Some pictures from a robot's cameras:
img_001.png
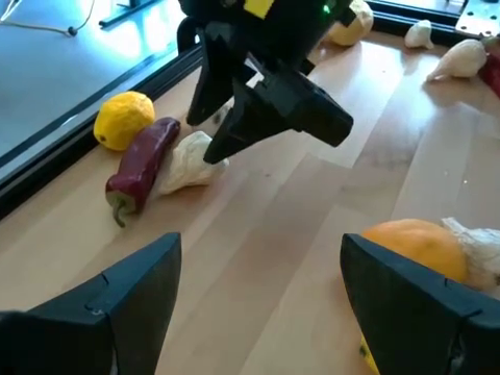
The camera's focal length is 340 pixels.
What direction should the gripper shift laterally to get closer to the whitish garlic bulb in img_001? right
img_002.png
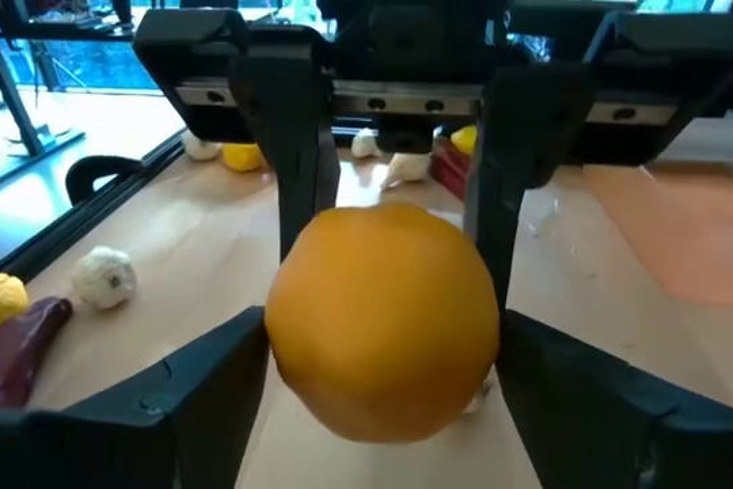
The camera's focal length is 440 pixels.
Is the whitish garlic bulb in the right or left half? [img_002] left
